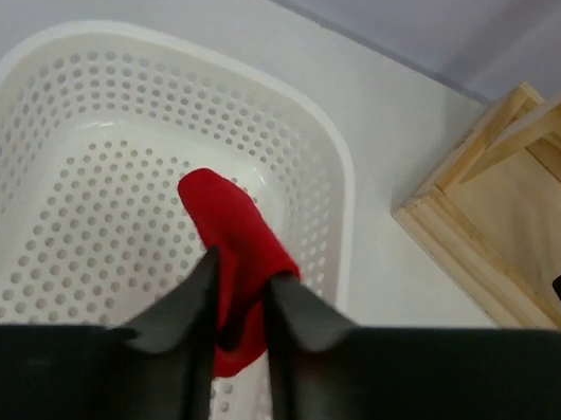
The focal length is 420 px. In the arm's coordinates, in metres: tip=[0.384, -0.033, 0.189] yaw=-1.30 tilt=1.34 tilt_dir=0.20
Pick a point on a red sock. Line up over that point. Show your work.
Red sock: at (232, 233)
Going straight down, the gripper lands at: (239, 260)
Offset right in the picture ≈ -0.006 m
Offset up in the picture ≈ 0.005 m
Picture right, in the arm's axes = (cos(yaw), sin(yaw)) = (cos(-1.30), sin(-1.30)) = (0.267, -0.964)
Picture up, in the arm's axes = (-sin(yaw), cos(yaw)) = (0.964, 0.267)
Move = offset right · picture right + offset up · picture up = -0.006 · (0.267, -0.964) + 0.005 · (0.964, 0.267) = (0.003, 0.007) m
Goal = tip + move = (0.384, -0.033) + (0.003, 0.007) = (0.387, -0.026) m
Length of the move = √(0.003² + 0.007²) = 0.008 m
Lined up before moving (within 0.02 m)? 0.008 < 0.02, so yes
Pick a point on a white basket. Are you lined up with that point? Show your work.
White basket: at (69, 165)
Going straight down, the gripper lands at: (239, 260)
Offset right in the picture ≈ -0.088 m
Offset up in the picture ≈ 0.120 m
Picture right, in the arm's axes = (cos(yaw), sin(yaw)) = (cos(-1.30), sin(-1.30)) = (0.267, -0.964)
Picture up, in the arm's axes = (-sin(yaw), cos(yaw)) = (0.964, 0.267)
Move = offset right · picture right + offset up · picture up = -0.088 · (0.267, -0.964) + 0.120 · (0.964, 0.267) = (0.092, 0.117) m
Goal = tip + move = (0.384, -0.033) + (0.092, 0.117) = (0.476, 0.084) m
Length of the move = √(0.092² + 0.117²) = 0.149 m
Lined up (within 0.02 m)? 0.149 ≥ 0.02, so no
